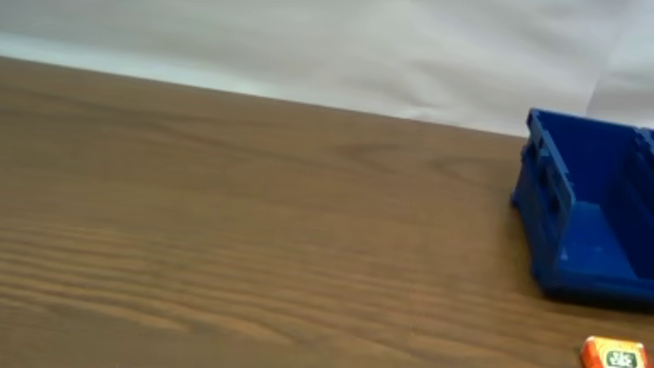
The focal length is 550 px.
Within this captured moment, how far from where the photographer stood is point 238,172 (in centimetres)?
49.0

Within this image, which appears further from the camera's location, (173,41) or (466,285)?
(173,41)

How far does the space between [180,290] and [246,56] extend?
1.096 ft

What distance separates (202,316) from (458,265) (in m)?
0.183

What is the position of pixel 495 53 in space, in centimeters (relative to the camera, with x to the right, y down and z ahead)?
(17.8, -13.8, 56.7)

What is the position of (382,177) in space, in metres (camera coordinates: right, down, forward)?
(0.052, -0.006, 0.502)

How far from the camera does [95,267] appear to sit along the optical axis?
371 millimetres

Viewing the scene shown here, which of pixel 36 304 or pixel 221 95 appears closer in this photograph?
pixel 36 304

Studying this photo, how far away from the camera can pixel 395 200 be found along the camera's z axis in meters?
0.468

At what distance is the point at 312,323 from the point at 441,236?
14.0cm

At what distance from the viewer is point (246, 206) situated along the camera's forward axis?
44.5cm

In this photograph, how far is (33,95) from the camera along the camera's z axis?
585 mm

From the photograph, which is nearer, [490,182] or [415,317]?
[415,317]

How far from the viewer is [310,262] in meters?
0.391

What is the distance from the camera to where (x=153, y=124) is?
0.553 metres

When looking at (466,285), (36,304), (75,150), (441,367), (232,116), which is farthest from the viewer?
(232,116)

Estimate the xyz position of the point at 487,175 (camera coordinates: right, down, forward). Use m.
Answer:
(0.157, -0.008, 0.523)

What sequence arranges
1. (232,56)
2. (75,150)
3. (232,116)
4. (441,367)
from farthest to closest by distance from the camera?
(232,56), (232,116), (75,150), (441,367)

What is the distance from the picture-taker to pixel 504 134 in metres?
0.609

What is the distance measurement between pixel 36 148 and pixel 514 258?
15.94 inches

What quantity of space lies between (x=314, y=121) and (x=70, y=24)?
286 mm

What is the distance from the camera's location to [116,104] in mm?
583

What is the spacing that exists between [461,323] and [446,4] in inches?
13.49
